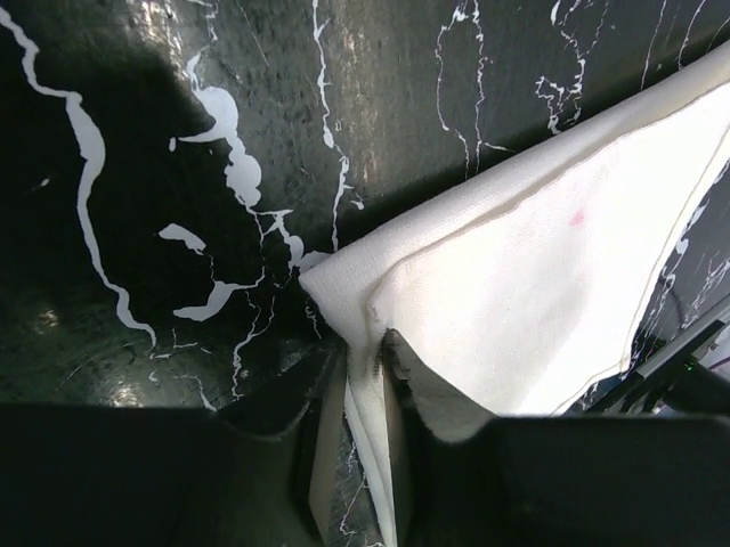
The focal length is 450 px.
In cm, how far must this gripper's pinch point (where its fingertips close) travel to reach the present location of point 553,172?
8.9

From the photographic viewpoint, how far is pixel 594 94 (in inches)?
6.36

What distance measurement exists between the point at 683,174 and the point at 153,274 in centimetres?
25.3

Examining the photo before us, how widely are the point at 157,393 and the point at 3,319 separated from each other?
0.043 metres

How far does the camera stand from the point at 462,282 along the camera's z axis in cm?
16.3

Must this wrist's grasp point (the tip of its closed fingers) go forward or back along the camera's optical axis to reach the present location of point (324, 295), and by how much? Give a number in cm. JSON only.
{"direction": "back", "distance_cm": 1.9}

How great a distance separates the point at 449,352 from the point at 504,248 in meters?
0.050

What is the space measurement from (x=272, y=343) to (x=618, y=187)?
160mm

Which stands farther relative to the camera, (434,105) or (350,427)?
(350,427)

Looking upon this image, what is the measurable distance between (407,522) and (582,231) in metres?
0.161

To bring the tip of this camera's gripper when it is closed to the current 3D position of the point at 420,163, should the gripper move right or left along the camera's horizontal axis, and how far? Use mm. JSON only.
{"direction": "right", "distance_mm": 18}

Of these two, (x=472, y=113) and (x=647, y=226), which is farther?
(x=647, y=226)

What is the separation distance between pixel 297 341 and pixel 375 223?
45 mm

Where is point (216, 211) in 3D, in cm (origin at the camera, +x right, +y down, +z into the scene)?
(-3.5, -1.5, 10.3)

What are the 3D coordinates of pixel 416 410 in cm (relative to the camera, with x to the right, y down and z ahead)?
(0.9, 2.3, 7.8)

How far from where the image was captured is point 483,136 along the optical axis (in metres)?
0.140

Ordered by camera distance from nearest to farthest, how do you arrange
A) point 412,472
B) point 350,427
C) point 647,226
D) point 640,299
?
point 412,472, point 350,427, point 647,226, point 640,299

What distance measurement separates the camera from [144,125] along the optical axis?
0.280 ft

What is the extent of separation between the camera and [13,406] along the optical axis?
0.035 metres

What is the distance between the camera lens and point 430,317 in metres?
0.164

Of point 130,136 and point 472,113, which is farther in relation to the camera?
point 472,113

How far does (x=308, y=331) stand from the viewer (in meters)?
0.142

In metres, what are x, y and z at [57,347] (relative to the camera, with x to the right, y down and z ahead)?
(-0.069, 0.016, 0.098)

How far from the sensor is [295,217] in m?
0.116

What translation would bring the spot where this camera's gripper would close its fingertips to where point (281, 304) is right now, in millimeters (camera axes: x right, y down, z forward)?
(-23, -11, -20)

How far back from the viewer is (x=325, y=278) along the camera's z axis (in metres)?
0.128

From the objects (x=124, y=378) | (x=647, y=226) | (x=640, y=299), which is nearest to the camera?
(x=124, y=378)
